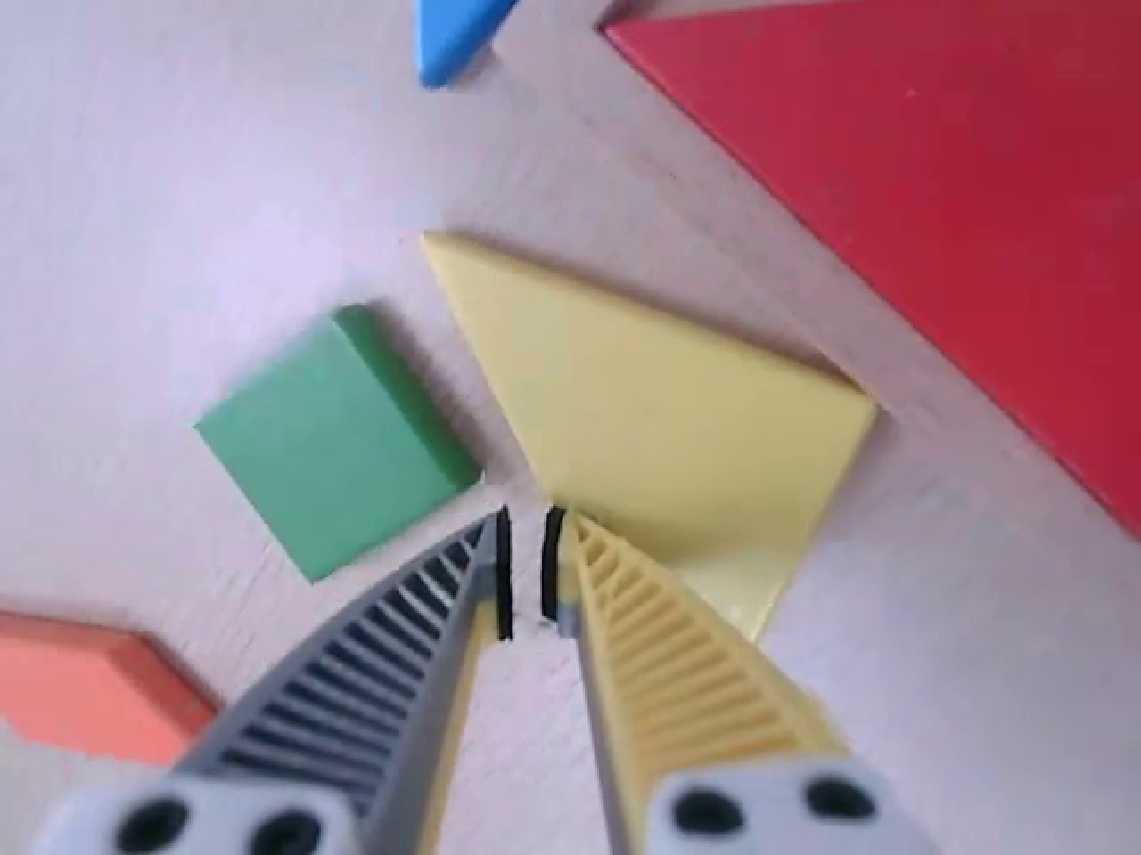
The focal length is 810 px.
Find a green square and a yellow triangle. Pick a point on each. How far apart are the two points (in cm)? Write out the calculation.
Green square: pixel (332, 437), depth ≈ 12.9 cm
Yellow triangle: pixel (660, 430), depth ≈ 12.2 cm
Gap in the image plane ≈ 5.1 cm
Depth gap = 12.9 − 12.2 = 0.7 cm
Total distance = √(gap in the image plane² + depth gap²) = √(5.1² + 0.7²) = 5.1 cm
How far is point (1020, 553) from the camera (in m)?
0.115
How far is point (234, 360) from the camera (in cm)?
13.9
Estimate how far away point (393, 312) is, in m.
0.129
